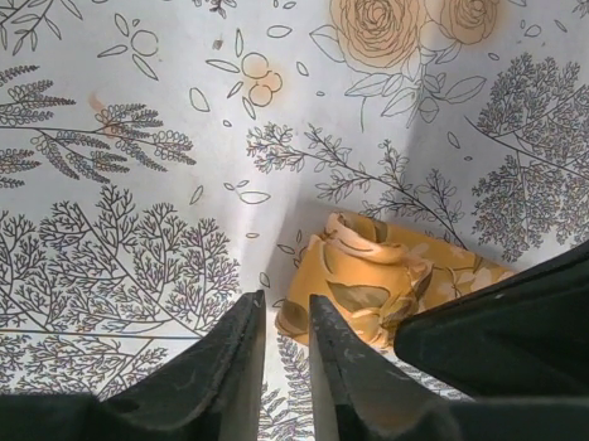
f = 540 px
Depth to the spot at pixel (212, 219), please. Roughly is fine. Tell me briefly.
Roughly 8 inches.
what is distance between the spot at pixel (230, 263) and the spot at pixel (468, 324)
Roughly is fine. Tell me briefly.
It comes to 3 inches.
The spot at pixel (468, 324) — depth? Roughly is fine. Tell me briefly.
It's about 7 inches away.
